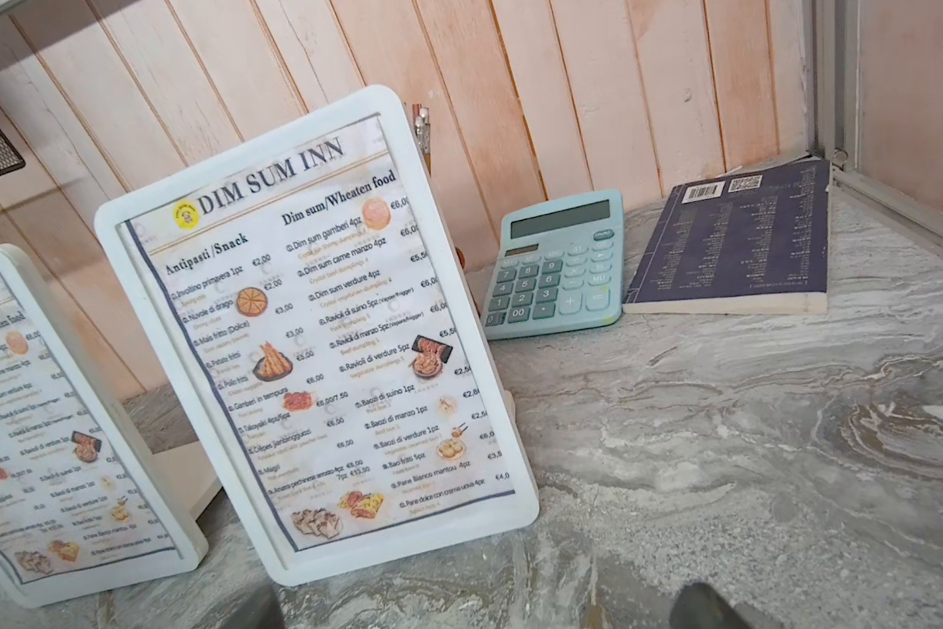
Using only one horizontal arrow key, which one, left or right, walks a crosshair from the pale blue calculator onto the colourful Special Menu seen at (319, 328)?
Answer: left
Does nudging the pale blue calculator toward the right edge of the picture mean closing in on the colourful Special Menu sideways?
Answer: no
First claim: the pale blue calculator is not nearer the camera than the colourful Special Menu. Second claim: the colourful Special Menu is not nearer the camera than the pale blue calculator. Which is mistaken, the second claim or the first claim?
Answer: the second claim
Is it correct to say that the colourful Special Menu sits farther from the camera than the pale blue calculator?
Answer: no
